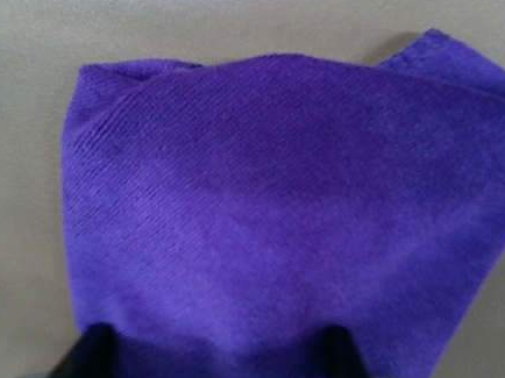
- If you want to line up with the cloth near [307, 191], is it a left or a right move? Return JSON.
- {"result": "right"}
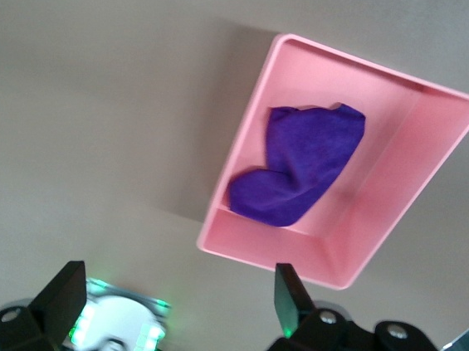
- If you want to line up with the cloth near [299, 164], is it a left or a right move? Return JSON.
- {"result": "right"}
